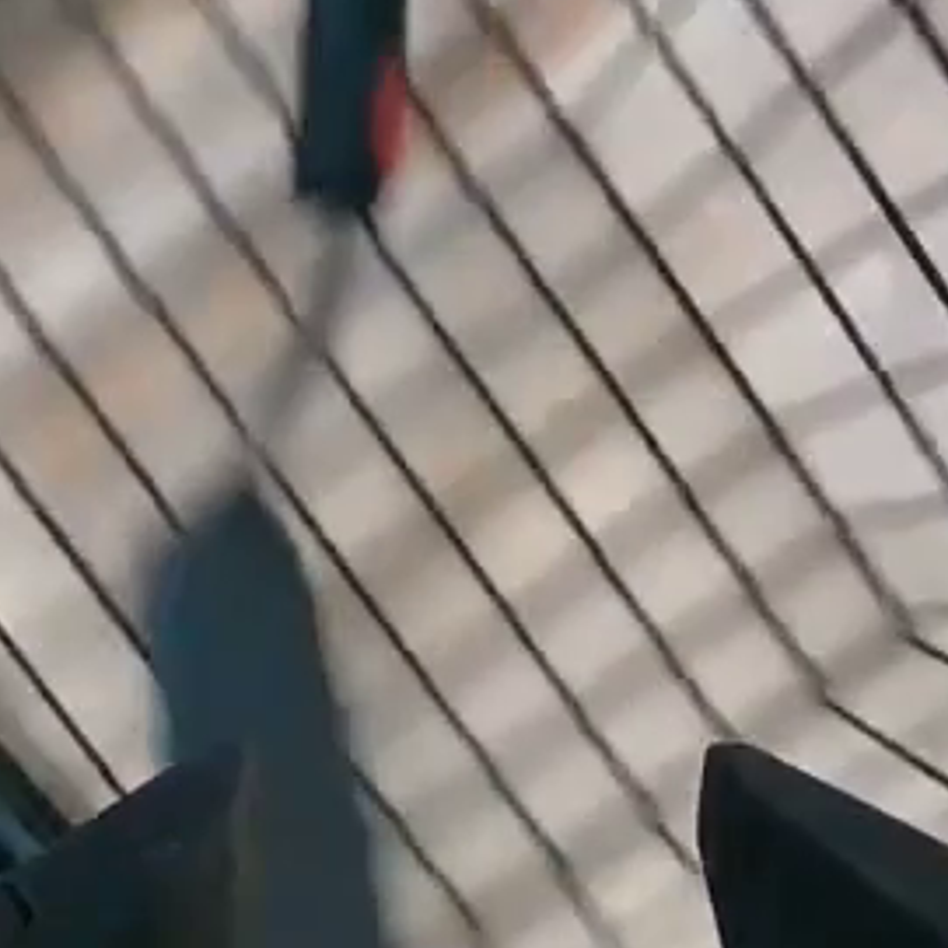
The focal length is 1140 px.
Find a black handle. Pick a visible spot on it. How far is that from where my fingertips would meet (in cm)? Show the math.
Where the fingertips would meet: at (491, 818), depth ≈ 11.0 cm
Black handle: at (334, 183), depth ≈ 26.6 cm
Ahead = object depth - fingertip depth = 26.6 - 11.0 = 15.6 cm
Right of the fingertips ≈ -2.2 cm
Down from the fingertips ≈ -12.2 cm
Straight-line distance = sqrt(ahead^2 + right^2 + down^2) = sqrt(15.6^2 + (-2.2)^2 + (-12.2)^2) = 19.9 cm
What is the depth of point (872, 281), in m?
0.270
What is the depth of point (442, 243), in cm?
27.1
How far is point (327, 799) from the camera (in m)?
0.280
